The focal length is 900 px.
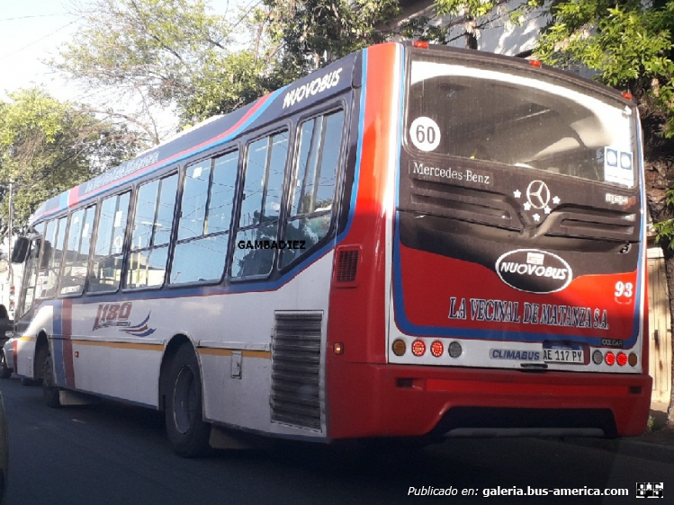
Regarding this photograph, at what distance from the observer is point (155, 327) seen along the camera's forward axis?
9.20m

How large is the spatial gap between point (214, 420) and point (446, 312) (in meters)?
2.67

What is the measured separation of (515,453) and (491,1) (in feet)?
21.5

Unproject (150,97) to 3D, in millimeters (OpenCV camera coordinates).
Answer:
(-5758, -4798, 27716)

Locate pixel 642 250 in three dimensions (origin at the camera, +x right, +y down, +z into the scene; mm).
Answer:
(2441, -18, 7177)

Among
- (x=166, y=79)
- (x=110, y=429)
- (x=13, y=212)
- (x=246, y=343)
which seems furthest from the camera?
(x=13, y=212)

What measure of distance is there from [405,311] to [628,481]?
9.39 feet

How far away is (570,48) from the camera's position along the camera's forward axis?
9.78 m

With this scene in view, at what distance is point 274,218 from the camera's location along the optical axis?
23.7ft

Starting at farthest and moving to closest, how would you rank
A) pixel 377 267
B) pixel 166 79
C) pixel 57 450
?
pixel 166 79, pixel 57 450, pixel 377 267

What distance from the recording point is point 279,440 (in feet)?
28.8

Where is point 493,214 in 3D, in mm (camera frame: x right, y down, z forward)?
(1110, -271, 6360)

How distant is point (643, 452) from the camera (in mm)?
8916

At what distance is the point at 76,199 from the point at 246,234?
6.04 meters

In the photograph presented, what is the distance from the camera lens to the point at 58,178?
3209 centimetres

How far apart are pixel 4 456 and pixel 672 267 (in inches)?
309

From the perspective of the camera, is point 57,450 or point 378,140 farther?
point 57,450

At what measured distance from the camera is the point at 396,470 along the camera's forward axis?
7.80 m

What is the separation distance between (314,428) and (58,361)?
23.9 feet

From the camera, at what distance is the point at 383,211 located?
602cm

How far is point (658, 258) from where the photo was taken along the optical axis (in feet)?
44.2

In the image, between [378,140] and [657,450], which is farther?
[657,450]

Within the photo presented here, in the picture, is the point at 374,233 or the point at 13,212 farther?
the point at 13,212
